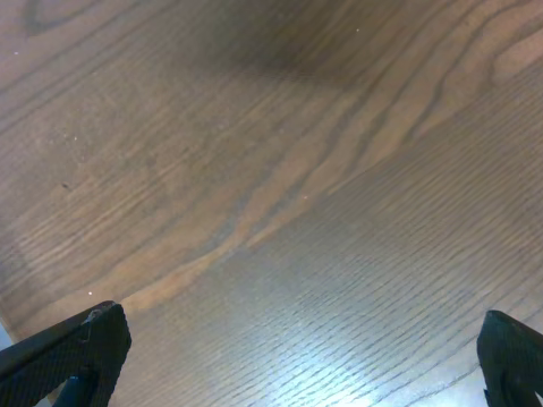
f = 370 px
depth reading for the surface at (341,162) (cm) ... 27.9
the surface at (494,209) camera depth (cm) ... 25.7
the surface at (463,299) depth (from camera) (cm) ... 26.1
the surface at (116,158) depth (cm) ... 31.5
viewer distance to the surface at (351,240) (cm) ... 27.7
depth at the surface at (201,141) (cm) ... 30.1
